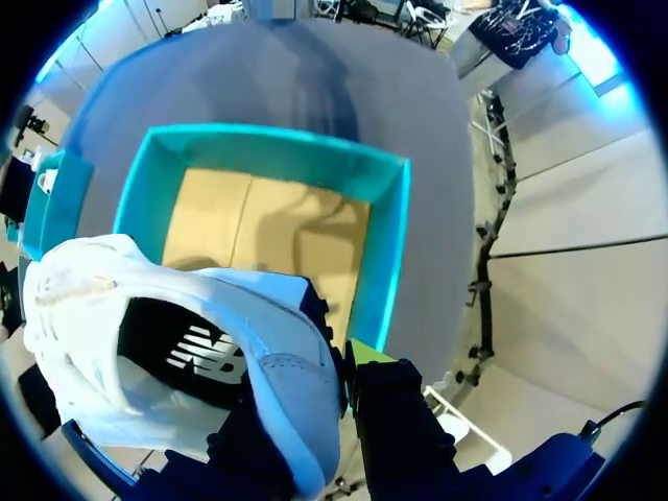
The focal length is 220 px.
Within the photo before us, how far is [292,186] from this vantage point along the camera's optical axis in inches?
14.15

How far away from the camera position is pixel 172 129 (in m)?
0.206

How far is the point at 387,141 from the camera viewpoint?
0.390 metres

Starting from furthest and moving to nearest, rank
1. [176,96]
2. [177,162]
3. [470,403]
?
[470,403]
[176,96]
[177,162]

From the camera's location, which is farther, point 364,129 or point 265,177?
point 364,129

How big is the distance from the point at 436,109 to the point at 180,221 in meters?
0.626

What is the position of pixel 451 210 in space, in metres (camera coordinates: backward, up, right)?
(-0.398, 0.092, 0.243)

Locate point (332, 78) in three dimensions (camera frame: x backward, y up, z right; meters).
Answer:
(-0.388, 0.406, 0.000)

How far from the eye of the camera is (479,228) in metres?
1.260

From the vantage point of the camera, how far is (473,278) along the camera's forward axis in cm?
124.0

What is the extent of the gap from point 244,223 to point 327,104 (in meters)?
0.294

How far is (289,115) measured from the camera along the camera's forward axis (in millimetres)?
370

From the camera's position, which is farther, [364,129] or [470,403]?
[470,403]

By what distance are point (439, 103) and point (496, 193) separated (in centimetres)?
135.8

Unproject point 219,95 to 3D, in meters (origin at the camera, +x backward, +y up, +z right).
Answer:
(-0.354, 0.363, -0.256)

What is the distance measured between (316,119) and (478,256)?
54.32 inches

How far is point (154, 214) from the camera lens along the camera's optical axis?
275 mm

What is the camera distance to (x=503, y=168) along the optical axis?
4.514 feet

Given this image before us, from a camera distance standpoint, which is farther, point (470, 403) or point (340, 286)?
point (470, 403)

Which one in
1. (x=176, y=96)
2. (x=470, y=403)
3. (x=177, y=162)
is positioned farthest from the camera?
(x=470, y=403)

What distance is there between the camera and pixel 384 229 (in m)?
0.279

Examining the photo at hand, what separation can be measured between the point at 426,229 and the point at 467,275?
136mm

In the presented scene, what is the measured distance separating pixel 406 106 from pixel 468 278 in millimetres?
405
